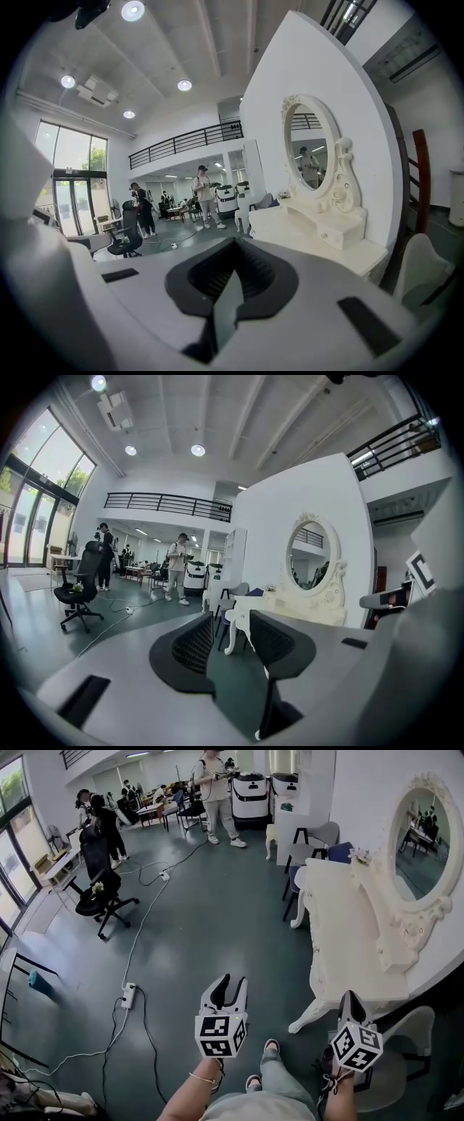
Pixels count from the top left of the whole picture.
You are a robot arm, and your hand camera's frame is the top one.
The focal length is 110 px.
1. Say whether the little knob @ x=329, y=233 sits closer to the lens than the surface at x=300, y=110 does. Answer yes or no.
Yes.
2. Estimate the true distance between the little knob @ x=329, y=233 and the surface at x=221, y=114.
Around 540.1 cm.
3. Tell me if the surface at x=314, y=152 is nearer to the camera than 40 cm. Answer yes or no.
No.
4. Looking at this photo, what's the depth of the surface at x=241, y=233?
Around 217.8 cm.
